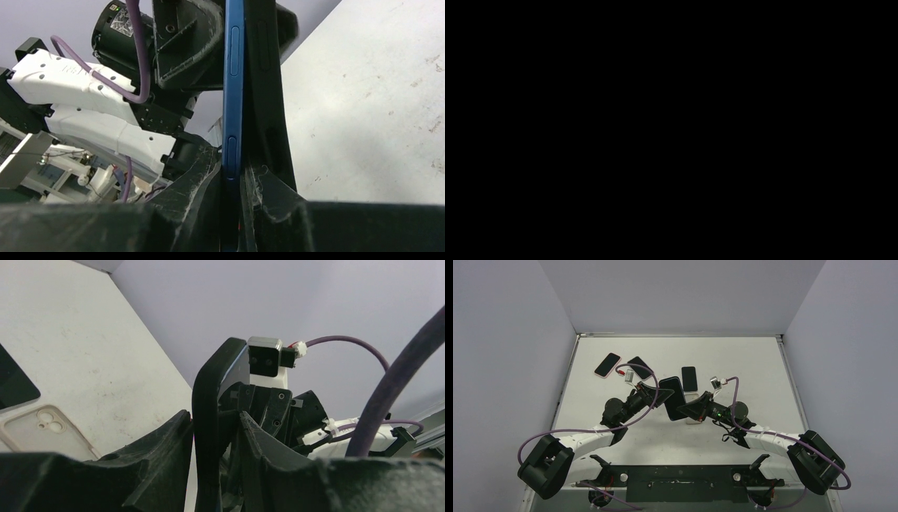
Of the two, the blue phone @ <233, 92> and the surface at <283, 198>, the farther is the blue phone @ <233, 92>.
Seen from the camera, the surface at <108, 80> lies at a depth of 35 cm.
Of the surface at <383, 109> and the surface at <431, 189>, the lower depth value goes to the surface at <431, 189>.
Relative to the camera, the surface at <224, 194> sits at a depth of 11 cm.
